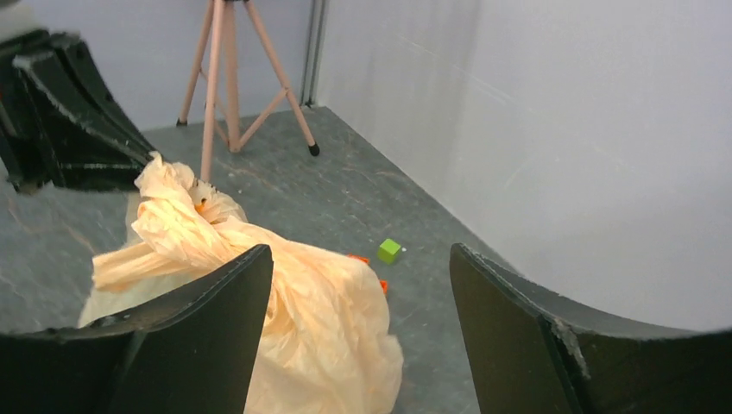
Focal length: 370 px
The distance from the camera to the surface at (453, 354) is 0.47 m.
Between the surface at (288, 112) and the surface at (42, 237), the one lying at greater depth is the surface at (288, 112).
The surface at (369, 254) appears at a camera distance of 0.58 m.
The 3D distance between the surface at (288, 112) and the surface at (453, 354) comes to 0.63 m.
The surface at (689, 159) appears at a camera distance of 0.42 m.
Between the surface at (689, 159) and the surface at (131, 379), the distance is 0.55 m.
